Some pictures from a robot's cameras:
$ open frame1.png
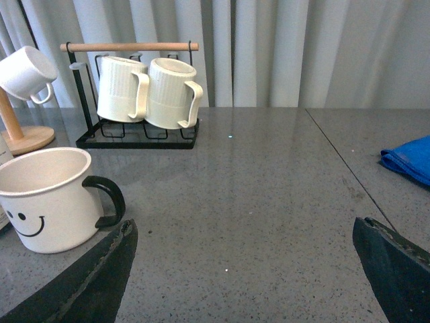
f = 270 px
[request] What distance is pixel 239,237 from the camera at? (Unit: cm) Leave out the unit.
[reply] 30.7
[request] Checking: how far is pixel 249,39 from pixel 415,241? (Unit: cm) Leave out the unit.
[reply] 53.4
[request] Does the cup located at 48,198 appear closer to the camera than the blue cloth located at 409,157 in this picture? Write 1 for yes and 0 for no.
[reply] 1
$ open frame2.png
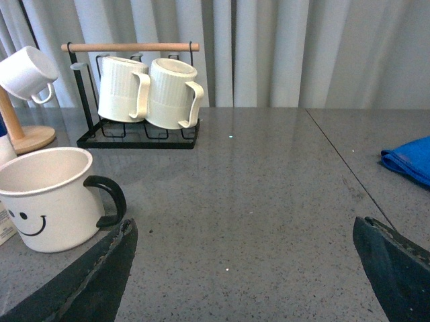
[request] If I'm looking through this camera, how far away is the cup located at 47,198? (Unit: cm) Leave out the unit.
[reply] 24.8
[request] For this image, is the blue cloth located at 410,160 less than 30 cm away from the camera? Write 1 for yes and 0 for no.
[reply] 0
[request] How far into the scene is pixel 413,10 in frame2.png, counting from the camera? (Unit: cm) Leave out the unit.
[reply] 62.0
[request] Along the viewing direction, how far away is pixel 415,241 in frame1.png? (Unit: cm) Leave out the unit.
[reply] 29.8
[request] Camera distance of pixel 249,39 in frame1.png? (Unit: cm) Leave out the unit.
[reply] 63.8
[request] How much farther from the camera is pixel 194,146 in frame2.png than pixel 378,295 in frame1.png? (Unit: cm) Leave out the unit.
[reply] 43.0
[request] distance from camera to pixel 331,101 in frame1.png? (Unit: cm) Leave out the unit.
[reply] 72.8
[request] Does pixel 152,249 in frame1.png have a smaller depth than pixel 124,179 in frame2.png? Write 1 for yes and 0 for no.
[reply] 1
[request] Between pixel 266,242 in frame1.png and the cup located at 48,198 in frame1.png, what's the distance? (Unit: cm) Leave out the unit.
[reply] 22.7
